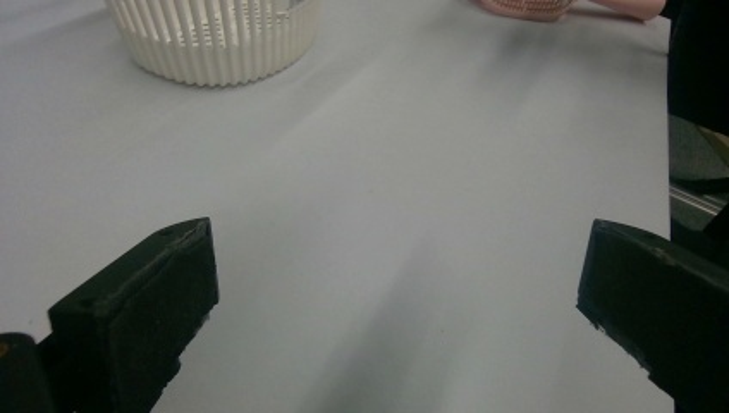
Estimate the real-world distance between the point at (x=626, y=219) and the point at (x=291, y=152). In mm, please. Digits only. 216
the point at (x=537, y=215) further than 100 mm from cam
Answer yes or no. Yes.
What distance is the point at (x=576, y=229) from the camera at? In mm, please. Digits only. 224
How far away does the point at (x=291, y=152) sit from the point where this was shot? In mm, please. Digits only. 231
Distance of the point at (x=272, y=271) from camera < 100 mm? Answer yes or no. No.
Verify: the point at (x=191, y=119) has smaller depth from the camera than the point at (x=398, y=24). Answer yes or no. Yes.
Depth of the point at (x=626, y=219) from the viewer? In mm, please. Digits only. 235
What is the distance between the point at (x=398, y=24) and the point at (x=191, y=119), measured point to point? In mm, please. Digits only. 215
